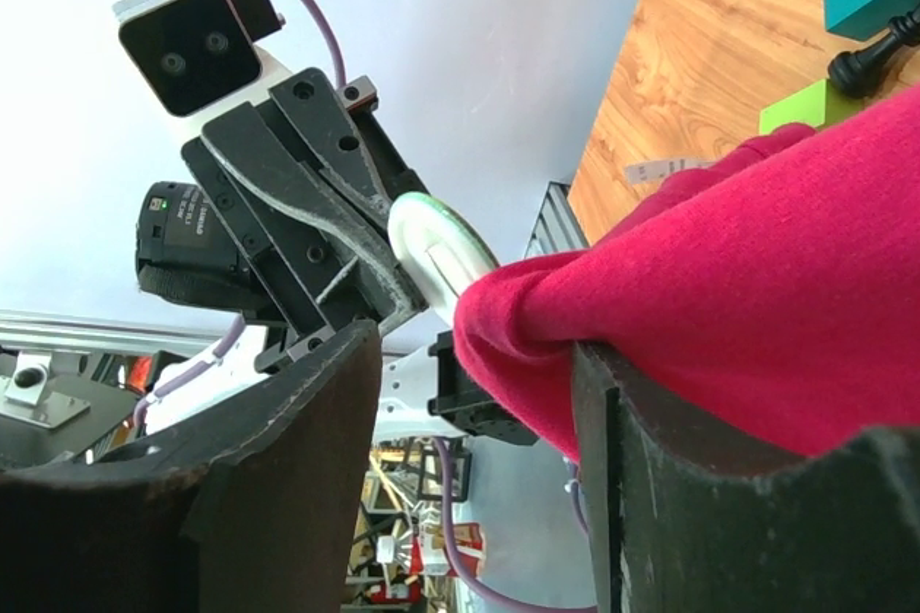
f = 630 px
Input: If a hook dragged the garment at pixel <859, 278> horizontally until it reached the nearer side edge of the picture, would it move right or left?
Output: Right.
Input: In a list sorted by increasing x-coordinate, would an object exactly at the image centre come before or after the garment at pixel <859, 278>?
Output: Before.
